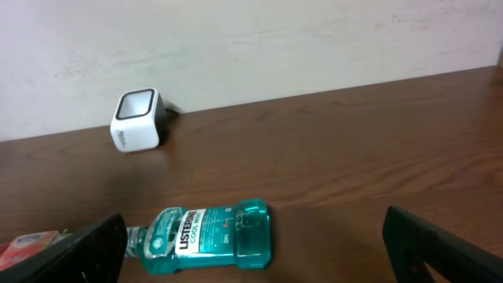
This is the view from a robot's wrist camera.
To get the teal plastic mouthwash bottle @ [217, 236] sharp after focusing on the white cube-shaped scanner, would the focus have to move farther out?
[a] no
[b] yes
=> a
If this scene were split into depth-ordered layers for compositing, would the layer for the teal plastic mouthwash bottle @ [217, 236] sit below the layer for the white cube-shaped scanner?
[a] yes
[b] no
=> b
Going straight to the white cube-shaped scanner from the teal plastic mouthwash bottle @ [217, 236], does the wrist move toward the image's right or left side?
[a] right
[b] left
=> b
If the image is given a quarter turn counterclockwise, would the teal plastic mouthwash bottle @ [217, 236] end up below or above the white cube-shaped scanner?
[a] below
[b] above
=> b
Using screen coordinates where y increases downward, is the dy needed to move a cursor from the white cube-shaped scanner to the teal plastic mouthwash bottle @ [217, 236] positive or negative?
[a] negative
[b] positive
=> b
